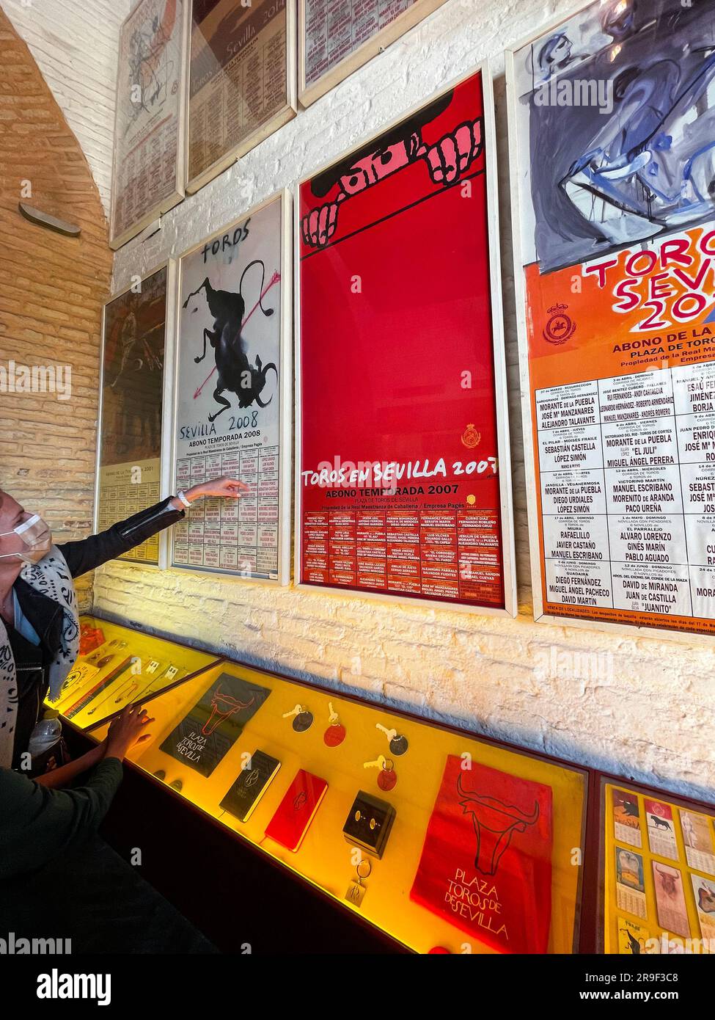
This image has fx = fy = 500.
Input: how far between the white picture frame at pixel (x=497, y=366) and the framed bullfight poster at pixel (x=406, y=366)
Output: around 1.1 feet
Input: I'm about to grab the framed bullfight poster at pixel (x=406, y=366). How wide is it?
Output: around 2.3 feet
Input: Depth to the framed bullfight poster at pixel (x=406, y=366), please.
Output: around 5.7 feet
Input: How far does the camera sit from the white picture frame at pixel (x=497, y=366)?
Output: around 5.0 feet
